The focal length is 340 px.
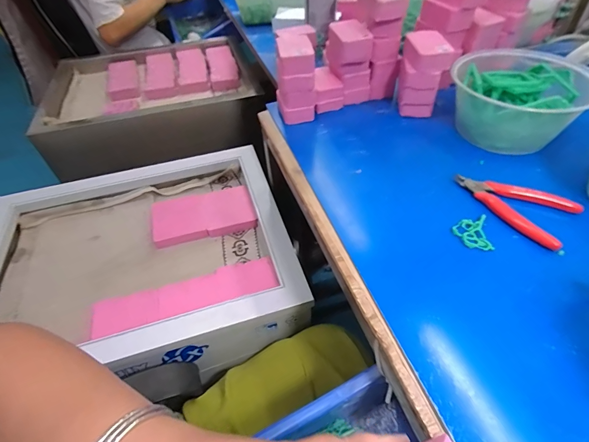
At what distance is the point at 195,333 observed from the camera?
0.447 meters

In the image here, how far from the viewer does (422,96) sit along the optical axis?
469mm

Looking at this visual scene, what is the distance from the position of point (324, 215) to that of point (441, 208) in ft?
0.420

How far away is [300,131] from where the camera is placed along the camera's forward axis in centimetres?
49.5

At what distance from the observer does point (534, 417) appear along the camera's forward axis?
234 mm

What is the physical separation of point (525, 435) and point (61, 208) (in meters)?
0.759

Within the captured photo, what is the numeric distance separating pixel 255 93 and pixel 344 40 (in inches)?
14.44

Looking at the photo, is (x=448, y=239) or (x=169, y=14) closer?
(x=448, y=239)

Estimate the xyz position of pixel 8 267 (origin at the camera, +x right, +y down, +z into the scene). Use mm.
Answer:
(-485, 79, 568)

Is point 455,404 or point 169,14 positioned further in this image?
point 169,14

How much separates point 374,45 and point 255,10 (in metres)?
0.479

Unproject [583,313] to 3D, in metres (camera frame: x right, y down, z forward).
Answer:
(0.244, 0.078, 0.283)

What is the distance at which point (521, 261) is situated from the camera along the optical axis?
1.048 ft

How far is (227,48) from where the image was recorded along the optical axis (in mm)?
994

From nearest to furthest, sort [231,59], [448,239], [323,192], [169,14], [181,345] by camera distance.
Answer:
[448,239], [323,192], [181,345], [231,59], [169,14]

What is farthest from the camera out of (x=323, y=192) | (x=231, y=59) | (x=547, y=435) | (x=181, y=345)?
(x=231, y=59)

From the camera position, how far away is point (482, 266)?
318 millimetres

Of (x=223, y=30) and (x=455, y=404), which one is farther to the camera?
(x=223, y=30)

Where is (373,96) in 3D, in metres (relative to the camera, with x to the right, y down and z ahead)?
(0.126, -0.197, 0.534)

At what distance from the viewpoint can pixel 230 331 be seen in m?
0.464

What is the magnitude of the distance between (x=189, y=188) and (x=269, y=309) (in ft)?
1.167

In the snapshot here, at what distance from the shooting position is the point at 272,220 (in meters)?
0.605

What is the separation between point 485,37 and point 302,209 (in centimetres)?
38.5
